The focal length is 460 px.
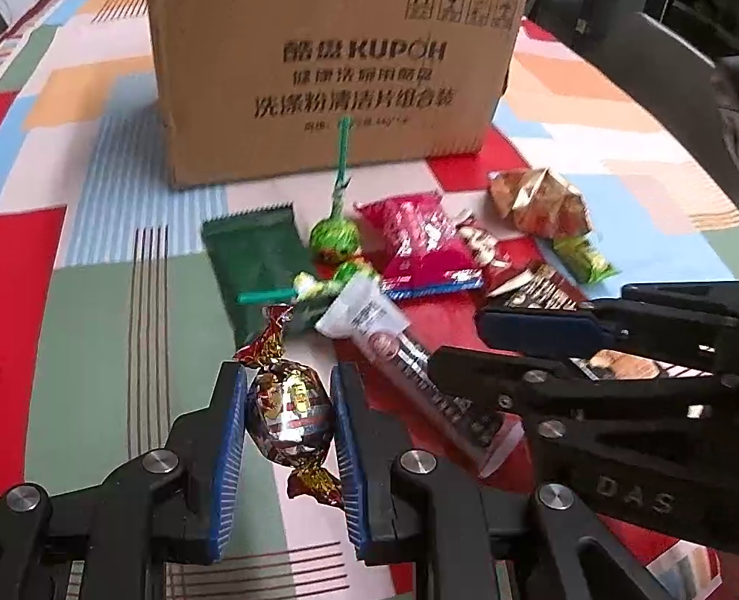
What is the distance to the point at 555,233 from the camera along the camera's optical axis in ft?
0.915

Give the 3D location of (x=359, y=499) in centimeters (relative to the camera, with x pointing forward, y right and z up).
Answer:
(7.9, -0.1, -3.6)

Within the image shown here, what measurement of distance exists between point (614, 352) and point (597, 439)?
14.4 cm

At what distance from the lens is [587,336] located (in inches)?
6.24

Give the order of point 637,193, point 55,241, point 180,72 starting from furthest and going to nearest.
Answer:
point 637,193, point 55,241, point 180,72

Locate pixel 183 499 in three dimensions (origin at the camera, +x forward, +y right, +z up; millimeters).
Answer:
(73, -32, -37)

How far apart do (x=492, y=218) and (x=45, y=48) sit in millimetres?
521

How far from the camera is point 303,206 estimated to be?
0.274 meters

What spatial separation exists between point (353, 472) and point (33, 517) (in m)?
0.059

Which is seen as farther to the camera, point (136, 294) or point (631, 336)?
point (136, 294)

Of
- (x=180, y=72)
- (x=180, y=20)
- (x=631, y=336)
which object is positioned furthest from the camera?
(x=180, y=72)

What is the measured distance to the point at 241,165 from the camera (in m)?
0.264

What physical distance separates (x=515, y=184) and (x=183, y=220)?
21.0cm

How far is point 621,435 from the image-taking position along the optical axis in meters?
0.098

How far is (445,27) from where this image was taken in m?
0.235

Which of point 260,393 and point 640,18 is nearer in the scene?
point 260,393

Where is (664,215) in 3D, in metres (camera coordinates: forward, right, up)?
(0.354, 0.276, 0.068)

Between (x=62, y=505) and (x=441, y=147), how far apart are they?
0.313 meters

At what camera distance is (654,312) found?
145 mm

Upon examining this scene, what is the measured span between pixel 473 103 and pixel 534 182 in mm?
74

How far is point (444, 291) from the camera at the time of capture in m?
0.239

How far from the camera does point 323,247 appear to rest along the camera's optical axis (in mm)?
236
